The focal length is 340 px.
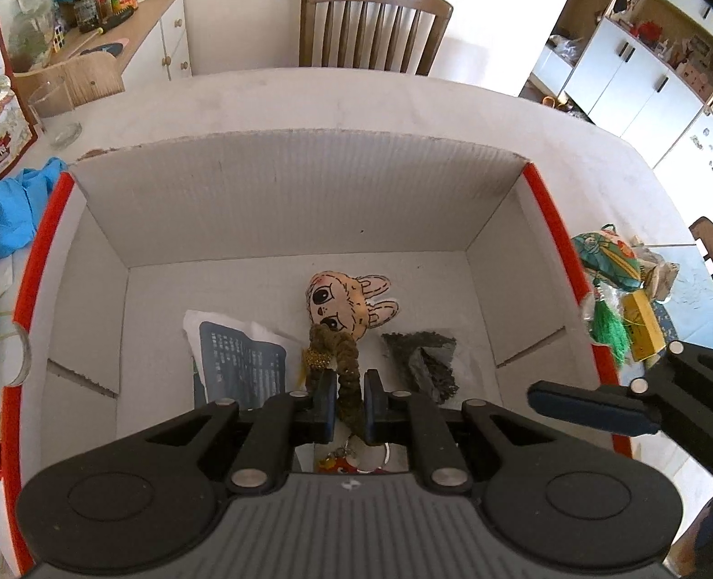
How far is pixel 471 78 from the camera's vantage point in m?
1.102

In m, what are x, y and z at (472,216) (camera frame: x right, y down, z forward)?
(0.083, -0.052, 0.231)

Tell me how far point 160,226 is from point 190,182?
0.044 metres

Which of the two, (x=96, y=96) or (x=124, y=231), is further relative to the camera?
(x=96, y=96)

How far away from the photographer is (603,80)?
158.2 cm

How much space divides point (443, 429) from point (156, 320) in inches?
8.13

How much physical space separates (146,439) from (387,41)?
1.148m

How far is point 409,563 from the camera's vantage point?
0.127 ft

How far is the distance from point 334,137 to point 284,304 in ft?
0.383

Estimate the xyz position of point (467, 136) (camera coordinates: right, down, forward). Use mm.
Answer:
(132, -183, 362)

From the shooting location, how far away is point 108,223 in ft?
0.566

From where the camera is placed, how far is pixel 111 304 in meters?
0.186

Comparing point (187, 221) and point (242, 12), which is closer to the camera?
point (187, 221)

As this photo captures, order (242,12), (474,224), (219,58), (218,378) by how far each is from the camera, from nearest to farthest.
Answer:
(218,378)
(474,224)
(242,12)
(219,58)

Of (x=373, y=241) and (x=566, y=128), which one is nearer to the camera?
(x=373, y=241)

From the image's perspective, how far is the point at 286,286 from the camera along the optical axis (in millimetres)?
235

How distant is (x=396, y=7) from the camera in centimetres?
75.0

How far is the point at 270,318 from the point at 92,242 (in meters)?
0.130

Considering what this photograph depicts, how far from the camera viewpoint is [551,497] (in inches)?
1.85

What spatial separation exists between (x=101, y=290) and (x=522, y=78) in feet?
5.141

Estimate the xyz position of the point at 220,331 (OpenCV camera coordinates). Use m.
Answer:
(-0.067, 0.021, 0.159)

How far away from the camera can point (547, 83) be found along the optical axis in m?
2.117

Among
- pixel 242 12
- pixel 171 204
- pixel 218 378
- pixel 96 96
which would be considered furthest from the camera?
pixel 242 12
